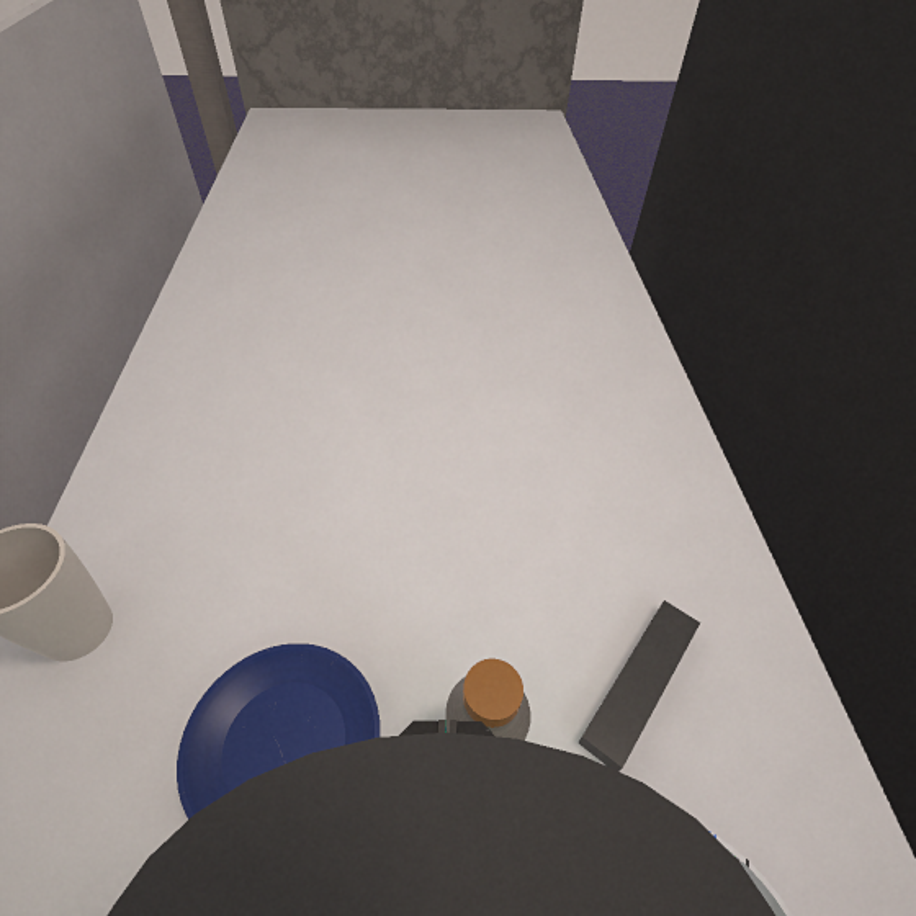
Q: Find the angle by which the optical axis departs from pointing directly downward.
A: approx. 40 deg
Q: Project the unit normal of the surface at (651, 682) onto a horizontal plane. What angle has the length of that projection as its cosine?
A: approx. 90 deg
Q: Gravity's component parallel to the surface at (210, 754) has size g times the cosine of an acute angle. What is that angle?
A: approx. 65 deg
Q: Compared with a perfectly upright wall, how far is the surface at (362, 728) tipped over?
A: approx. 62 deg
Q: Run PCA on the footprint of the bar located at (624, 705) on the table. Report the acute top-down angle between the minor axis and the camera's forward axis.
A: approx. 52 deg
